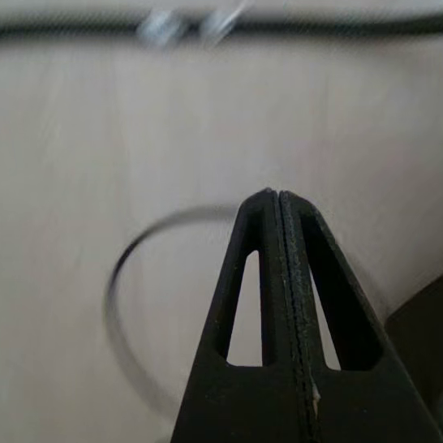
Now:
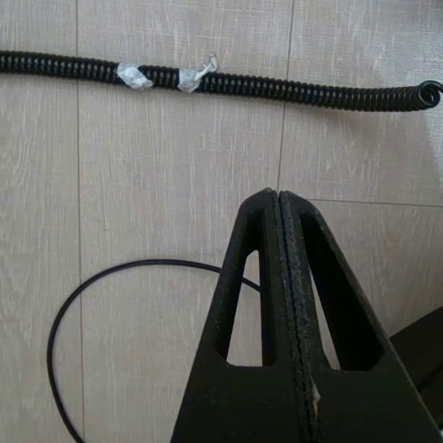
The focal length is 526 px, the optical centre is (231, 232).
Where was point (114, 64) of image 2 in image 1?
[140, 20]
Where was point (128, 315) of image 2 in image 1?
[182, 267]
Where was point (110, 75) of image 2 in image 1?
[140, 27]
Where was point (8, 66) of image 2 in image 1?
[38, 29]
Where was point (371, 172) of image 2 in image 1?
[418, 102]
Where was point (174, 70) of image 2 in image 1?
[206, 16]
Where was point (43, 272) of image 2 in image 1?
[95, 232]
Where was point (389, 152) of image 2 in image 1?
[437, 79]
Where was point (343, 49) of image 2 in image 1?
out of view
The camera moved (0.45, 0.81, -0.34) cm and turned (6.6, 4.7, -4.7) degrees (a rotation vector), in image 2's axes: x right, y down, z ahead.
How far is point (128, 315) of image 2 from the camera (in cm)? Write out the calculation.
Match in image 1: (182, 267)
Lens distortion: small
With the camera's turn undone = (182, 267) rotated by (-6.6, -4.7, 4.7) degrees = (132, 323)
Parallax in y = 323 - 315 = 8 px, too small to triangulate
Depth ~ 57.3 cm
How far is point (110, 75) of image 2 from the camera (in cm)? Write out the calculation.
Match in image 1: (140, 27)
Lens distortion: small
With the camera's turn undone = (140, 27) rotated by (-6.6, -4.7, 4.7) degrees = (114, 83)
Parallax in y = 83 - 75 = 8 px, too small to triangulate
Depth ~ 48.7 cm
